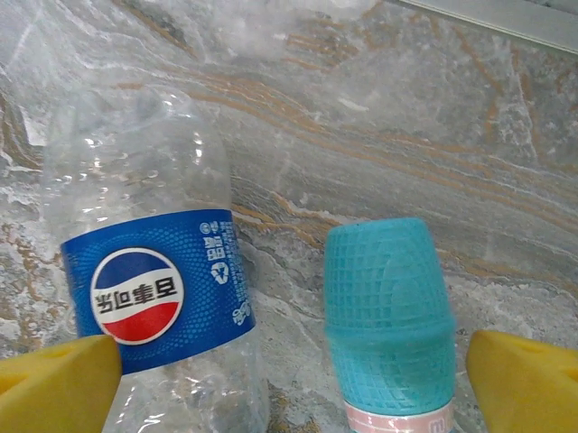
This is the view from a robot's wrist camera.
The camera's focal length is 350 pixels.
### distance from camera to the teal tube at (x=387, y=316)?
10.8 cm.

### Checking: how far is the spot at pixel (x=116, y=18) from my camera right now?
17.2 cm.

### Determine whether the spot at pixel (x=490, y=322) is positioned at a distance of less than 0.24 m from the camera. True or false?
True.

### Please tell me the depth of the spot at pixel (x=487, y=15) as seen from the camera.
17.1 cm.

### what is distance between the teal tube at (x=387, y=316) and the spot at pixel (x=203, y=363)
5.6 cm.

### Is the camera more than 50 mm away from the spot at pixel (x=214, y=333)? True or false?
True.

